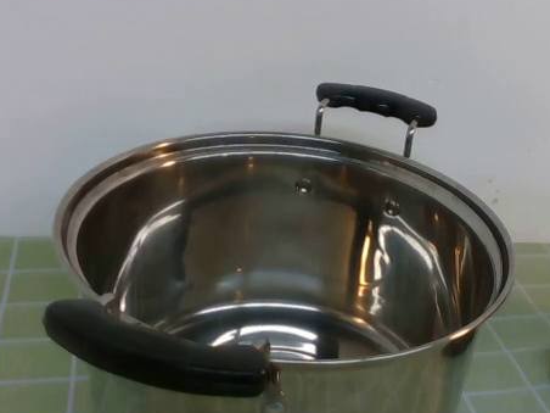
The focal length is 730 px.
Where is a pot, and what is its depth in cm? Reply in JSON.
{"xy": [291, 291], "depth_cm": 53.1}
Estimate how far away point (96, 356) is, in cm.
24.8
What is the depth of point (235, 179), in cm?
48.4
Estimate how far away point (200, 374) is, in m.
0.241
